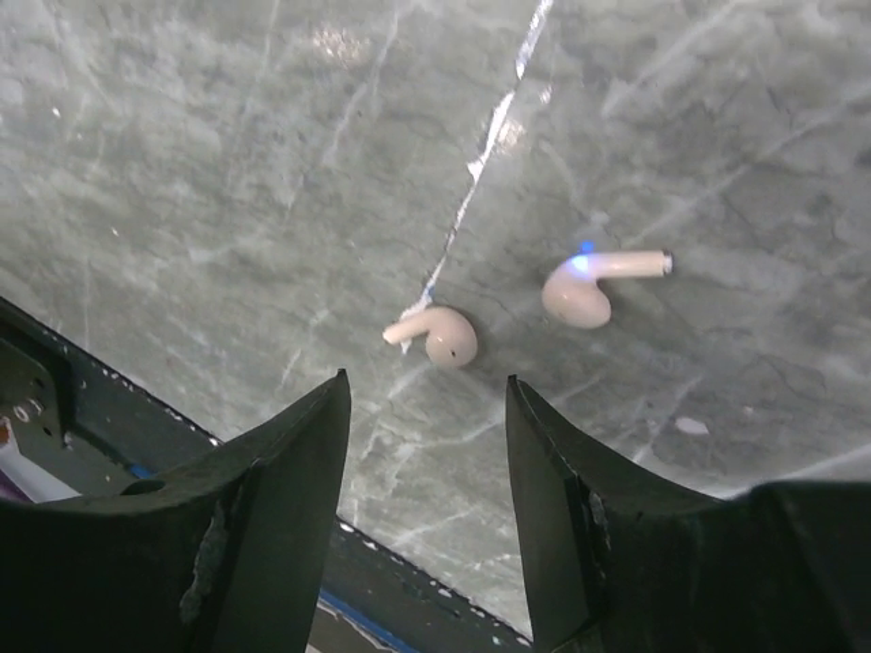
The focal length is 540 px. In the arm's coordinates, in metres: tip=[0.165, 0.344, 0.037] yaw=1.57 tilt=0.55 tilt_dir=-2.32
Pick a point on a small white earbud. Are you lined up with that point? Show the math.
Small white earbud: at (452, 340)
Where the gripper would land: (452, 357)
Offset right in the image ≈ 0.000 m
Offset up in the image ≈ 0.006 m
Image right, in the arm's axes = (cos(yaw), sin(yaw)) = (cos(1.57), sin(1.57)) = (0.001, 1.000)
Image up, in the arm's axes = (-sin(yaw), cos(yaw)) = (-1.000, 0.001)
Move = offset right · image right + offset up · image up = 0.000 · (0.001, 1.000) + 0.006 · (-1.000, 0.001) = (-0.006, 0.000) m
Target = tip + move = (0.165, 0.344) + (-0.006, 0.000) = (0.159, 0.344) m
Length of the move = √((-0.006)² + 0.000²) = 0.006 m
Lined up (within 0.02 m)? 0.006 < 0.02, so yes
